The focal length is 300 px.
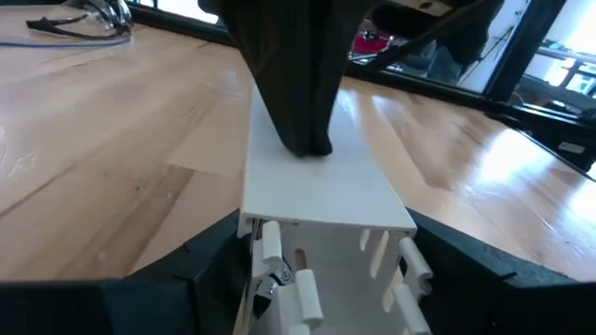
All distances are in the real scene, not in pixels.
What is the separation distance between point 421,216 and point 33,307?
0.092 m

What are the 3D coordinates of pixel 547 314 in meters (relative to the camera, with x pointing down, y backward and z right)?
(0.023, -0.048, 0.040)

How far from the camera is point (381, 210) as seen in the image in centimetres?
9.5

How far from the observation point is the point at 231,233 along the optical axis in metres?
0.082

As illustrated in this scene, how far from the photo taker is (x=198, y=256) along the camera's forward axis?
0.222 ft

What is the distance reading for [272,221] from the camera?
8.5 cm

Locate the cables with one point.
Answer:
(67, 30)

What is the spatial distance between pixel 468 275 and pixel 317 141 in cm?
7.0

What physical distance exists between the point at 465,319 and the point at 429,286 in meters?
0.013

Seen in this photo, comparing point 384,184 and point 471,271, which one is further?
point 384,184

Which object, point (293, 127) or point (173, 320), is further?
point (293, 127)

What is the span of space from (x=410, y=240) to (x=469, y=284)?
0.072 feet

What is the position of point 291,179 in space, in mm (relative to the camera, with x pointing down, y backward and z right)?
(3, -103, -3)

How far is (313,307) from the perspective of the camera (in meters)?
0.067

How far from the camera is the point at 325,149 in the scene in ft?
0.395

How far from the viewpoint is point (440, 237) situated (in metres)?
0.078

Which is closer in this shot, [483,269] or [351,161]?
[483,269]

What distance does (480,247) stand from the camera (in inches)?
2.84
